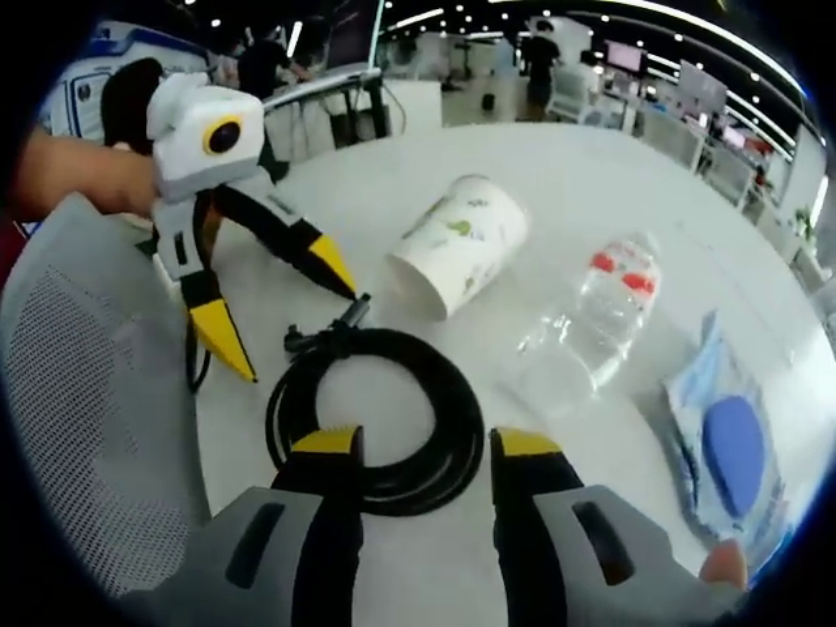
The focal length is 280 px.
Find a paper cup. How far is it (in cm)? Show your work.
Location: (468, 235)
Edge pixels: (423, 214), (491, 280)
Size in pixels = √((491 - 423)² + (280 - 214)²) = 95 px
True size ≈ 5.5 cm
Distance from the camera = focal length × true size / size in pixels = 280 × 5.5 / 95 = 16.2 cm
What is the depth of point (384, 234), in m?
0.244
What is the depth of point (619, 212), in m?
0.270
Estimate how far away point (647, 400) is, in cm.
12.8
